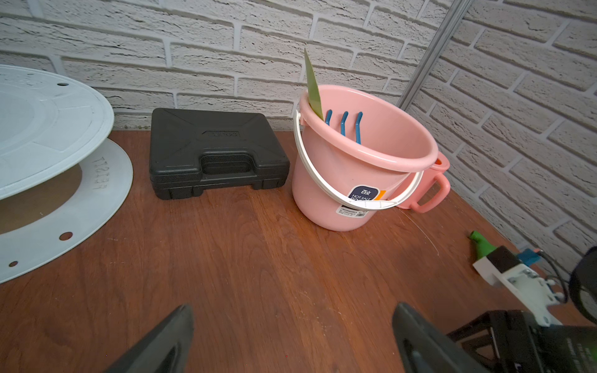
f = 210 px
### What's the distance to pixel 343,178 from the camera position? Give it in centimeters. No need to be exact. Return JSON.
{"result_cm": 29}

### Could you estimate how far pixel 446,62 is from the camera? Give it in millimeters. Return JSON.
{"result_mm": 644}

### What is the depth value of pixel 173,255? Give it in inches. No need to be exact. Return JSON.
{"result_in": 11}

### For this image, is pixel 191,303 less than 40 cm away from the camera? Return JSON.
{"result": true}

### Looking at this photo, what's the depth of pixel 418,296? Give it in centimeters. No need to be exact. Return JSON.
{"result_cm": 34}

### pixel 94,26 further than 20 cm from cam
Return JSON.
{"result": true}

